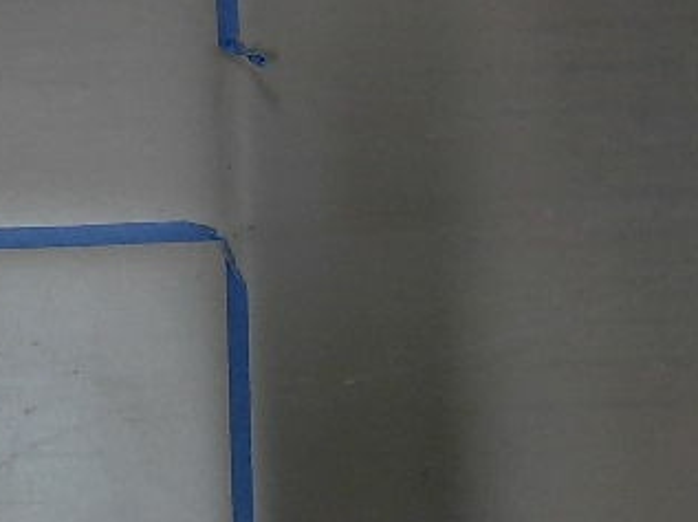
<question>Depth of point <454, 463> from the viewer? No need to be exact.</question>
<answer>20 inches</answer>
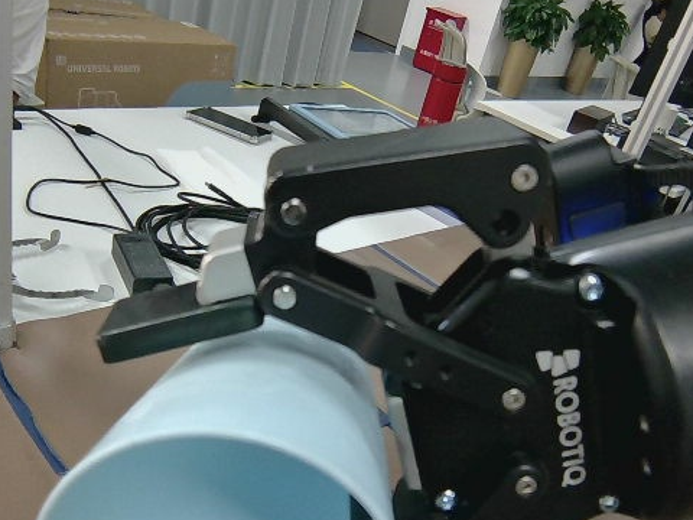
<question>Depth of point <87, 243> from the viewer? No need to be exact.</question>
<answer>33 inches</answer>
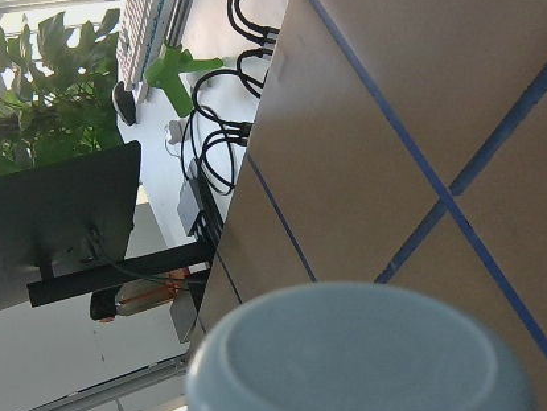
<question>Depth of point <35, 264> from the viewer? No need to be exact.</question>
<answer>41 inches</answer>
